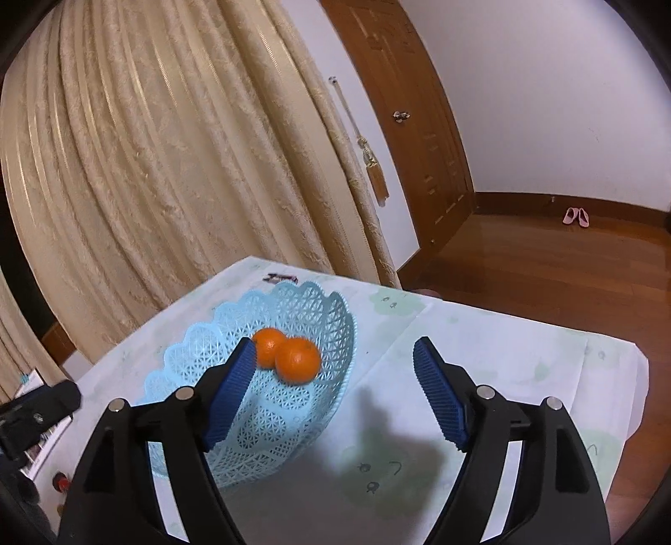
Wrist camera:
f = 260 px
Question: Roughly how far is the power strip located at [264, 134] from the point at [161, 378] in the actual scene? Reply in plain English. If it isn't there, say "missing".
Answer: missing

Question: Find a light blue lattice basket. Give the pixel, then the depth in cm. If it isn't there, say "missing".
Answer: [318, 305], 22.9 centimetres

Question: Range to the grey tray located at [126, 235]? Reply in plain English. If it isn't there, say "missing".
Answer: missing

